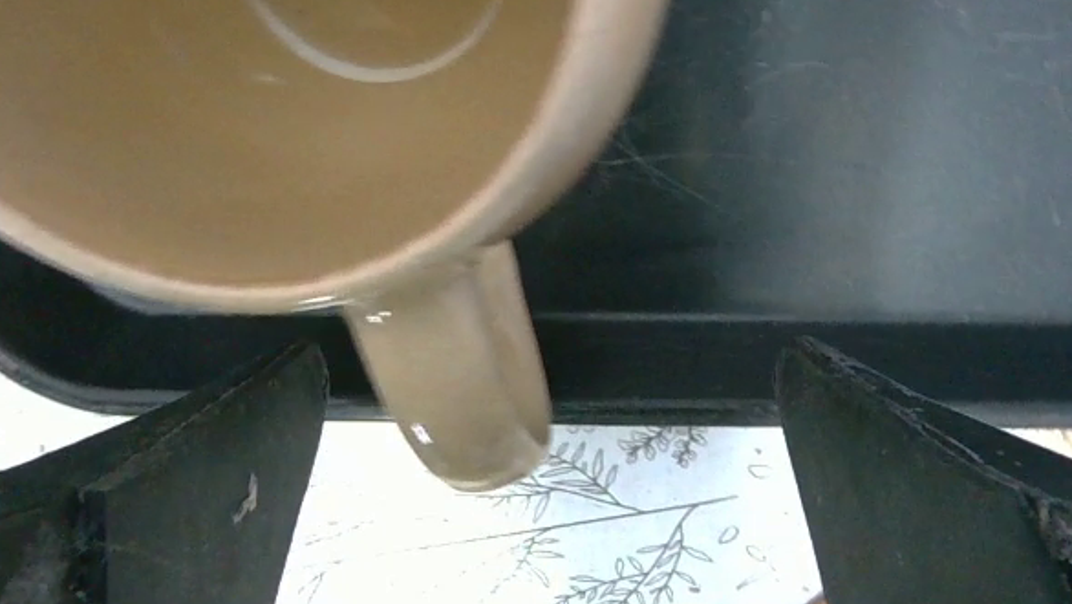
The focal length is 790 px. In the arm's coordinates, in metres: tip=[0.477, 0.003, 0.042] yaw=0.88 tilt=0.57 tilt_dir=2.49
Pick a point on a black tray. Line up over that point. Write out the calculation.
Black tray: pixel (959, 165)
Where the gripper would land: (550, 353)
Gap right in the image ≈ 0.087 m
Gap up in the image ≈ 0.029 m
Image right, in the arm's axes = (cos(yaw), sin(yaw)) = (cos(0.88), sin(0.88)) = (0.637, 0.771)
Image up, in the arm's axes = (-sin(yaw), cos(yaw)) = (-0.771, 0.637)
Move = gap right × image right + gap up × image up = 0.087 × (0.637, 0.771) + 0.029 × (-0.771, 0.637) = (0.033, 0.086) m
Target = tip + move = (0.477, 0.003) + (0.033, 0.086) = (0.510, 0.089) m
Length of the move = √(0.033² + 0.086²) = 0.092 m
Already lined up (within 0.02 m)? 0.092 ≥ 0.02, so no
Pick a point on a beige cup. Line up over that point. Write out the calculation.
Beige cup: pixel (242, 41)
Where the gripper would land: (550, 353)
Gap right in the image ≈ -0.058 m
Gap up in the image ≈ 0.057 m
Image right, in the arm's axes = (cos(yaw), sin(yaw)) = (cos(0.88), sin(0.88)) = (0.637, 0.771)
Image up, in the arm's axes = (-sin(yaw), cos(yaw)) = (-0.771, 0.637)
Move = gap right × image right + gap up × image up = -0.058 × (0.637, 0.771) + 0.057 × (-0.771, 0.637) = (-0.081, -0.008) m
Target = tip + move = (0.477, 0.003) + (-0.081, -0.008) = (0.396, -0.005) m
Length of the move = √((-0.081)² + (-0.008)²) = 0.081 m
Already lined up (within 0.02 m)? 0.081 ≥ 0.02, so no
